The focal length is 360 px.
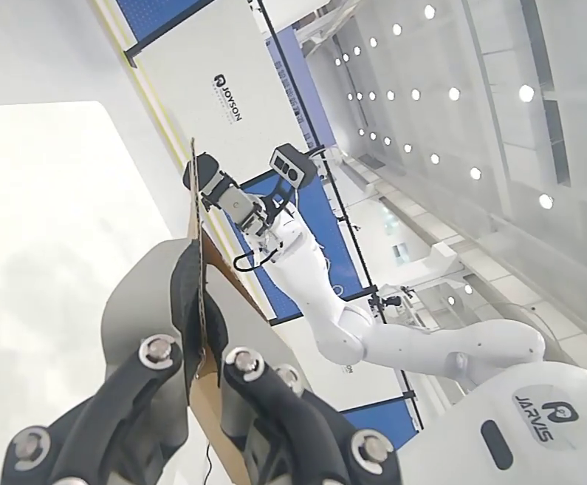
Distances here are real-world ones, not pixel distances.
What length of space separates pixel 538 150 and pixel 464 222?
1982 millimetres

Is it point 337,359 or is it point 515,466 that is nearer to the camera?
point 515,466

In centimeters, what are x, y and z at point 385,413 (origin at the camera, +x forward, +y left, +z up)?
(361.3, -90.3, -167.0)

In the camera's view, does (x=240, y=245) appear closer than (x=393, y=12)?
Yes

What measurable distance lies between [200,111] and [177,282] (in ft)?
10.735

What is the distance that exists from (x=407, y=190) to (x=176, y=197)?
6.012 meters

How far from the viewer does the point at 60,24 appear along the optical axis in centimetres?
193.4

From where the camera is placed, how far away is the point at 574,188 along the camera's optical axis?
4.981 metres

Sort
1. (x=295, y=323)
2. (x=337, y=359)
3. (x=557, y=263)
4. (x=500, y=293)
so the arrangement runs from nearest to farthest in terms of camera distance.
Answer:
(x=337, y=359)
(x=295, y=323)
(x=557, y=263)
(x=500, y=293)

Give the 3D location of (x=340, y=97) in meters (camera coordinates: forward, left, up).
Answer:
(7.815, -0.924, 2.942)

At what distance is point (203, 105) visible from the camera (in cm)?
305.4

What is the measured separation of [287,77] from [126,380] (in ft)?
10.938

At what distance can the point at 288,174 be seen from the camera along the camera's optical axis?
545 millimetres

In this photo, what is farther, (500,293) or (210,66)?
(500,293)

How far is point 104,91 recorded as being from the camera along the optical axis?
218.5 cm

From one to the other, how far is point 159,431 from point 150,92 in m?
3.477

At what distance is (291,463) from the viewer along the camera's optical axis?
0.066m

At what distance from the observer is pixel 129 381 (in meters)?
0.072

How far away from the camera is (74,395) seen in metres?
0.361

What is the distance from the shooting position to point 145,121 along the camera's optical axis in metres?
2.712

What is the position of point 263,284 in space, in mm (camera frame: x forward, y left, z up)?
(3724, 310, -434)

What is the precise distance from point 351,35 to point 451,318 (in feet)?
18.047

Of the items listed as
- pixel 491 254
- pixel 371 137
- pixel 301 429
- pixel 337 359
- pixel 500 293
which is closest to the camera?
pixel 301 429
